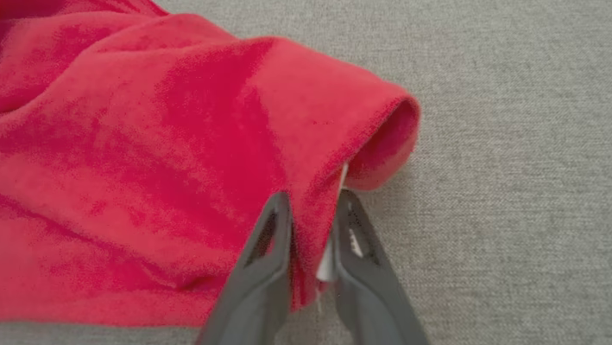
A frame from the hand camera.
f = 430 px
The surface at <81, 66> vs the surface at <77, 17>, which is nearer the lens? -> The surface at <81, 66>.
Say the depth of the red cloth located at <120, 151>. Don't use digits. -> Fifteen centimetres.
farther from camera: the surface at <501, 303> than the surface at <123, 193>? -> No.
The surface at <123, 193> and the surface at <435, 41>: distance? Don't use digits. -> Fifteen centimetres.
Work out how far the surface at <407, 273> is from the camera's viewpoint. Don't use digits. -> Twelve centimetres.
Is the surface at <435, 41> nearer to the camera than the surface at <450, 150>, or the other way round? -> The surface at <450, 150>.
